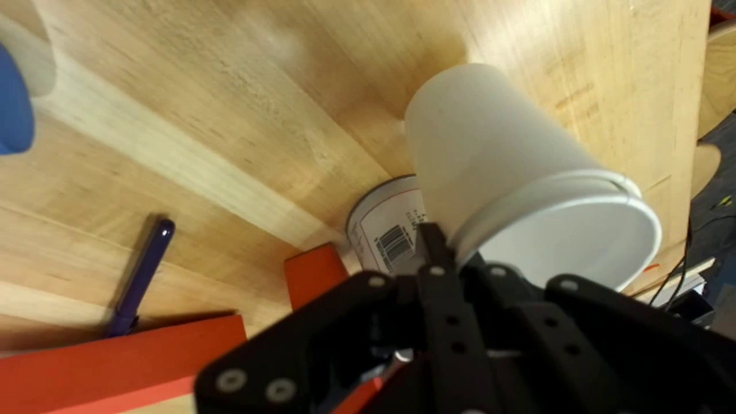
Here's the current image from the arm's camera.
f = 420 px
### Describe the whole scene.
A light wooden tabletop fills most of the view, with a white paper cup tilted in front of a black gripper at the bottom. Behind the cup is a can with a barcode on its label, and red block-like objects and a purple pen lie to the left. Part of a blue object shows at the left edge, and a dark floor with a cable is visible at the right.

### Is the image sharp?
It is a little soft, but the main objects are clear enough to make out.

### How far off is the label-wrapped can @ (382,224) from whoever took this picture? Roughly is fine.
0.25 meters.

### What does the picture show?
A black gripper is at a white paper cup above a wooden tabletop, with a labelled can, red block-like objects and a purple pen nearby.

